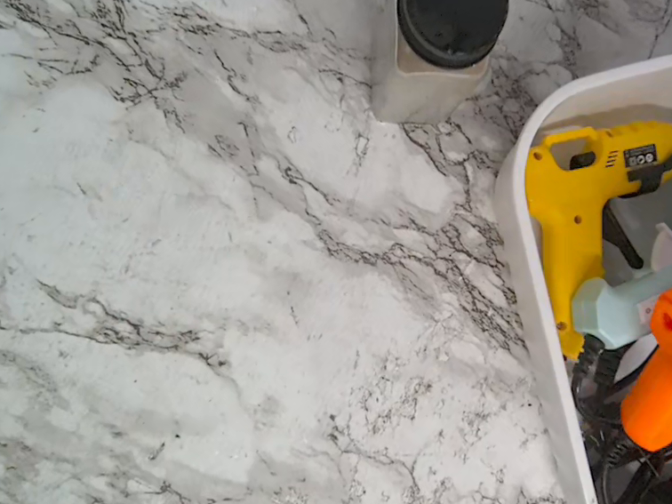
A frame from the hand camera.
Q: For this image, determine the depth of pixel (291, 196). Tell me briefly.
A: It's about 0.326 m away.
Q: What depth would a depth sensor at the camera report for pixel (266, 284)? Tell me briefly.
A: 0.324 m or so.
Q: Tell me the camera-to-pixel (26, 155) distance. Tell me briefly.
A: Close to 0.319 m.
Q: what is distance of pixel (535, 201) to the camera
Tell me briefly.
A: Looks like 0.301 m.
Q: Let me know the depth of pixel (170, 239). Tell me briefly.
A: 0.322 m or so.
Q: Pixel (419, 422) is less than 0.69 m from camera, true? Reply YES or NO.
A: YES
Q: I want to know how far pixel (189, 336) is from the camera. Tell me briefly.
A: 0.321 m from the camera.
